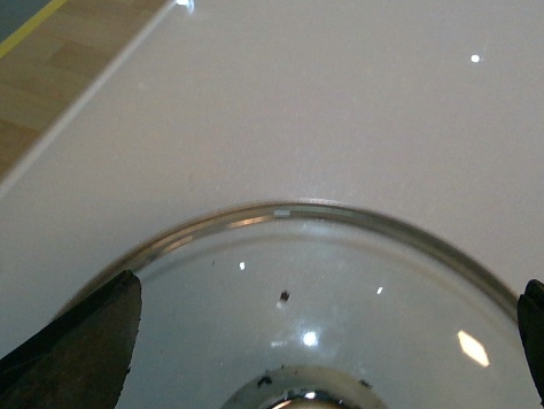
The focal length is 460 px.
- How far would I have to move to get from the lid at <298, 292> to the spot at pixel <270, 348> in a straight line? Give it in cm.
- Approx. 2.9 cm.
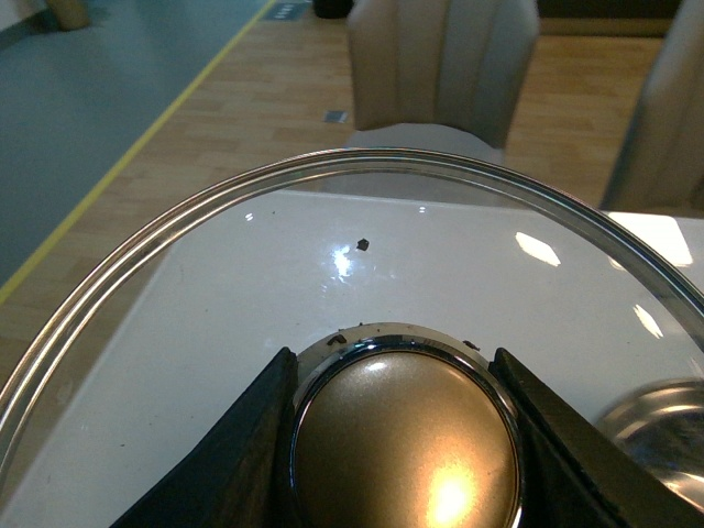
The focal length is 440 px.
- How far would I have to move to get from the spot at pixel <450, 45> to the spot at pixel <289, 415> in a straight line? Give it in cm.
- Approx. 106.3 cm.
